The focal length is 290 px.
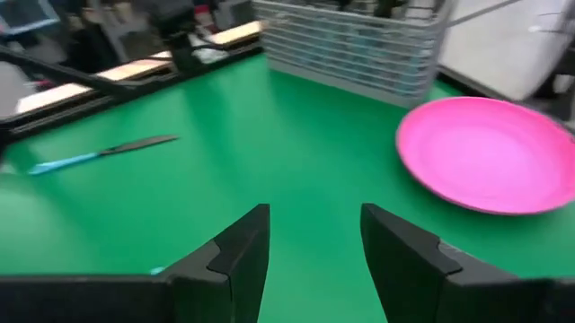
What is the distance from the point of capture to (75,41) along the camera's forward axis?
2270mm

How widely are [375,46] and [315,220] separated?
27.1 centimetres

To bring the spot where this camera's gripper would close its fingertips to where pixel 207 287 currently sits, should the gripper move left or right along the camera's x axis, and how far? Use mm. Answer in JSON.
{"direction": "left", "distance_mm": 23}

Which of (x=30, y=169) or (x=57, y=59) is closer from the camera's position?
(x=30, y=169)

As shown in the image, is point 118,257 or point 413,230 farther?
point 118,257

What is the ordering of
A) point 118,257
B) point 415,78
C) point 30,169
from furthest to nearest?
1. point 30,169
2. point 415,78
3. point 118,257

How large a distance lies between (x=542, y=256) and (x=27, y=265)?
1.846ft

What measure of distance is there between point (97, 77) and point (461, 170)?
2.046ft

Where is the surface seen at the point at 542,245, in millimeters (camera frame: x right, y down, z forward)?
(254, 82, 288)

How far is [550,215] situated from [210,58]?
0.608 m

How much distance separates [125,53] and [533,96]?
9.709ft

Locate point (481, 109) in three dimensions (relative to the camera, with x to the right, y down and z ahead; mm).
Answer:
(268, -74, 402)

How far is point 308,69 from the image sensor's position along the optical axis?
533mm

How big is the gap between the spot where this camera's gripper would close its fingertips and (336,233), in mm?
227

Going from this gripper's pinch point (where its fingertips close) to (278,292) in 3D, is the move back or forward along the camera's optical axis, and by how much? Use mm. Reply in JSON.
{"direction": "forward", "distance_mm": 178}

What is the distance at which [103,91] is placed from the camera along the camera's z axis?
1.822 feet

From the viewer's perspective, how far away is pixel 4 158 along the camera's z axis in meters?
0.492

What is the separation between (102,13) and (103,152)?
2472mm

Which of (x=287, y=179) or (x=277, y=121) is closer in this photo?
(x=287, y=179)

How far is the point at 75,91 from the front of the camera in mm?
594

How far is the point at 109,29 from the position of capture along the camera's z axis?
7.732 feet

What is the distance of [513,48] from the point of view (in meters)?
2.029

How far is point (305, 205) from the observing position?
1.161 ft

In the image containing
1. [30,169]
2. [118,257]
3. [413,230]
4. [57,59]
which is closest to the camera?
[413,230]

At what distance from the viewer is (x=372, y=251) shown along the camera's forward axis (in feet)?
0.306

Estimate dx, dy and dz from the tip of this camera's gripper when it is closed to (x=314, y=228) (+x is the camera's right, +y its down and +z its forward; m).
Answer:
(0.019, 0.056, 0.222)

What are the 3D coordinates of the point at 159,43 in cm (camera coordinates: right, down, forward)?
(-24.7, -22.9, 55.2)
